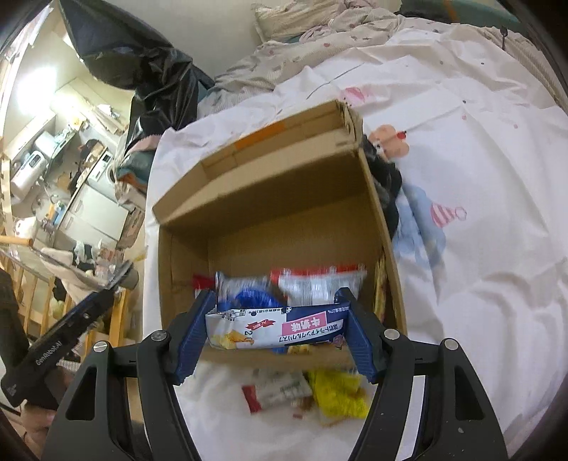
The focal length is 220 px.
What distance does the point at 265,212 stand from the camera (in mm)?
292

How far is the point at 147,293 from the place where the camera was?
1.438ft

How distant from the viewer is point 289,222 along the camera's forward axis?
305 millimetres

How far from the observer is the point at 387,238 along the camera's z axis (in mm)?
154

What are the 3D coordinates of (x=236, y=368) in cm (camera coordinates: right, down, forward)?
(-5.7, 19.3, 27.3)

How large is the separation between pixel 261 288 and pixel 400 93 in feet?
1.530

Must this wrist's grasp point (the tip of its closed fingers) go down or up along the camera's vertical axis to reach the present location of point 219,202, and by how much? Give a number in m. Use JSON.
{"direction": "up", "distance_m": 0.076}

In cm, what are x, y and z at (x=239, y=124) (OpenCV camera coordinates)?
(-11.4, -35.8, 63.0)

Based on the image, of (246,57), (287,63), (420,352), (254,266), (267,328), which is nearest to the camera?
(420,352)

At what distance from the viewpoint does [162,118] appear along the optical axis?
606 mm

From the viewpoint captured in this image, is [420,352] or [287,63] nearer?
[420,352]

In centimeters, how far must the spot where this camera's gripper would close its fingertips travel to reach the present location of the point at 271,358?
10.6

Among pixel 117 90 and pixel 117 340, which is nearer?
pixel 117 340

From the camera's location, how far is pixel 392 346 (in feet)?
0.214

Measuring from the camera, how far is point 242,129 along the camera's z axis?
0.609m

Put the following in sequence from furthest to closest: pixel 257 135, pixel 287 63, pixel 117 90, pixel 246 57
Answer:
1. pixel 117 90
2. pixel 246 57
3. pixel 287 63
4. pixel 257 135

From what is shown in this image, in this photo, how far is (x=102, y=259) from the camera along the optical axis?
5.682 feet

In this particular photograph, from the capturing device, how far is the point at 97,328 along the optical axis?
4.061ft

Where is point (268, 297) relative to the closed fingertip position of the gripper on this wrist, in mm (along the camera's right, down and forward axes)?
(-9, 29, 97)

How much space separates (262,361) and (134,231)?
2419mm

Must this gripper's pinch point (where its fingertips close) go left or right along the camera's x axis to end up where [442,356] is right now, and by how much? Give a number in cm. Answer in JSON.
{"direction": "right", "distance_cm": 6.3}

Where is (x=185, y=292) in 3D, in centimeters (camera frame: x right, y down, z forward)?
(-13.4, 8.4, 29.9)

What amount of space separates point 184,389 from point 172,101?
86.4cm

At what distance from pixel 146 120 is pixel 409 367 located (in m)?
0.830

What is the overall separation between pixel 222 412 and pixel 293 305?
223mm

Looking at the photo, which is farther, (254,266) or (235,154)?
(235,154)

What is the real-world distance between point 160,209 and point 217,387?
0.287m
